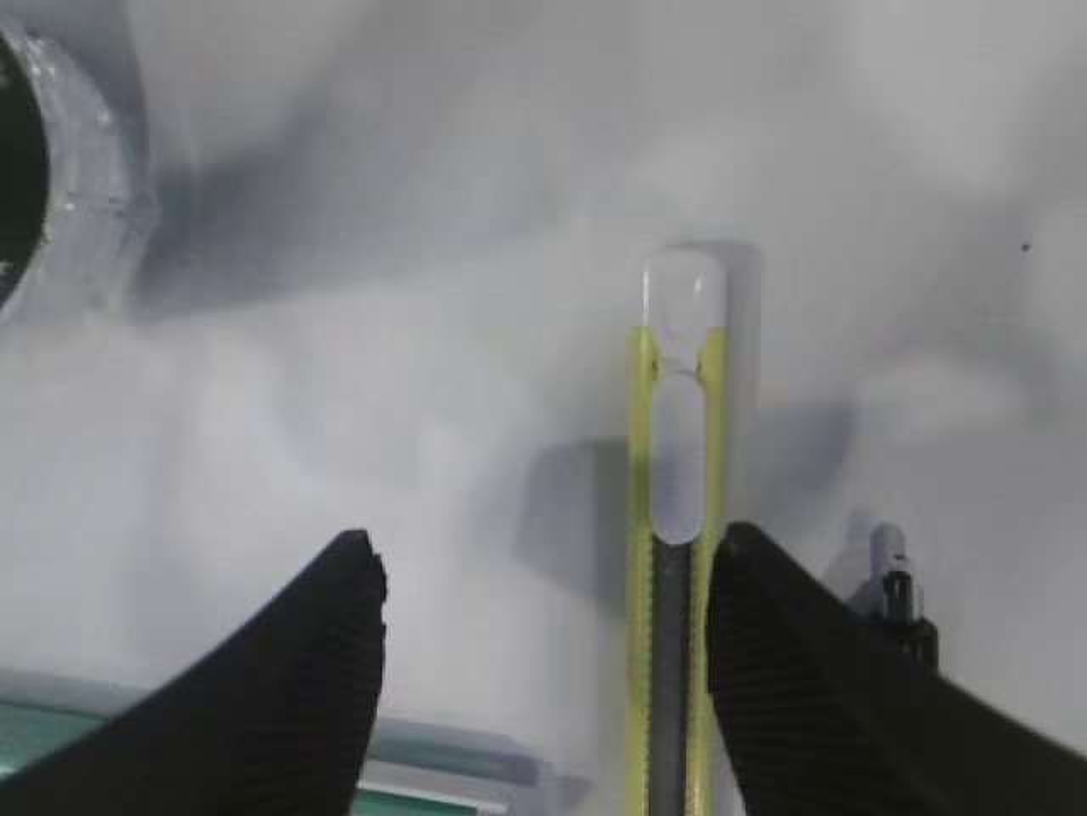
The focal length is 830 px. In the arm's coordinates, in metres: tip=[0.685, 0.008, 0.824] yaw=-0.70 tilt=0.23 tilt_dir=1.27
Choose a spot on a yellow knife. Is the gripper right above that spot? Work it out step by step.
Yellow knife: pixel (680, 510)
Spot straight below the gripper: (550, 480)
Error right in the picture ≈ 0.022 m
Error up in the picture ≈ -0.001 m
Picture right, in the arm's axes = (cos(yaw), sin(yaw)) = (cos(-0.70), sin(-0.70)) = (0.765, -0.644)
Picture up, in the arm's axes = (-sin(yaw), cos(yaw)) = (0.644, 0.765)
Move = error right × picture right + error up × picture up = 0.022 × (0.765, -0.644) + (-0.001) × (0.644, 0.765) = (0.016, -0.015) m
New position = tip + move = (0.685, 0.008) + (0.016, -0.015) = (0.701, -0.007) m
Distance to move = √(0.016² + (-0.015)²) = 0.022 m
Lined up (within 0.02 m)? 0.022 ≥ 0.02, so no
